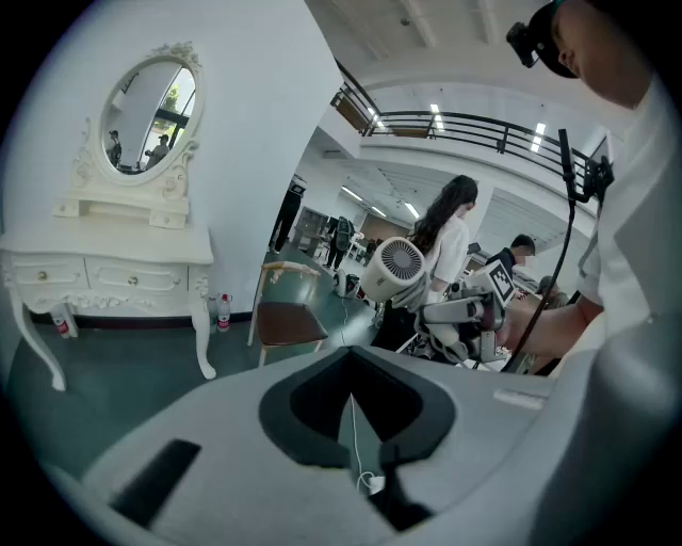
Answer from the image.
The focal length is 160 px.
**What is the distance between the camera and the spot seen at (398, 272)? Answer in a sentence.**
The depth is 0.20 m.

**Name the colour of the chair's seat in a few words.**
Dark reddish brown

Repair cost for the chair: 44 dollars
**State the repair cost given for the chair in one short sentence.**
The repair cost for the chair is 44 dollars.

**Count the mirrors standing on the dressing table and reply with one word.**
One

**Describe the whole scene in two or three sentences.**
The view shows a bright indoor space with white walls, a dark green floor and a railed upper level. An ornate dressing table stands against the wall on the left, with a wooden chair near it. Several people are on the right and in the background, and part of a grey gripper fills the foreground.

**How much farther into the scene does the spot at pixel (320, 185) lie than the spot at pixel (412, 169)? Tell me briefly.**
Looks like 1.03 m.

